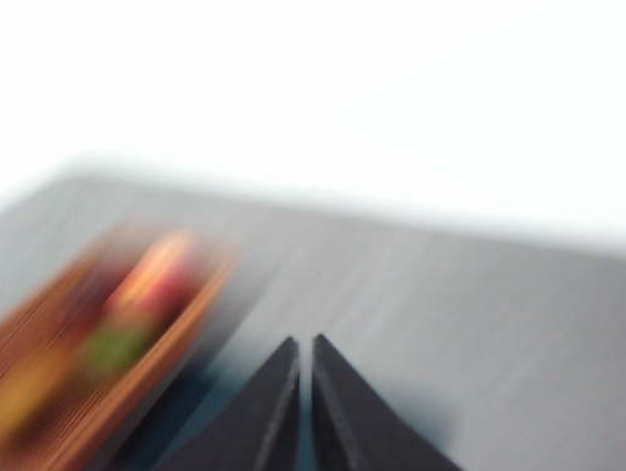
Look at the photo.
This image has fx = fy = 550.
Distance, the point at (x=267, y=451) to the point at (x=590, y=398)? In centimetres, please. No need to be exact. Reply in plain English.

Estimated: 52 centimetres.

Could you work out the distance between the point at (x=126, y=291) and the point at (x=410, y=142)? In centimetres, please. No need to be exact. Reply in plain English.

The distance is about 42 centimetres.

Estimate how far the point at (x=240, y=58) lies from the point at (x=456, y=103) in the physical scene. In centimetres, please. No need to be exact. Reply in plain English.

Approximately 30 centimetres.

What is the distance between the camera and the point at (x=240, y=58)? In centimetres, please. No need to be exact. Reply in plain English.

It's about 76 centimetres away.

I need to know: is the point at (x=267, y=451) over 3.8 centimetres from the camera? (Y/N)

Y

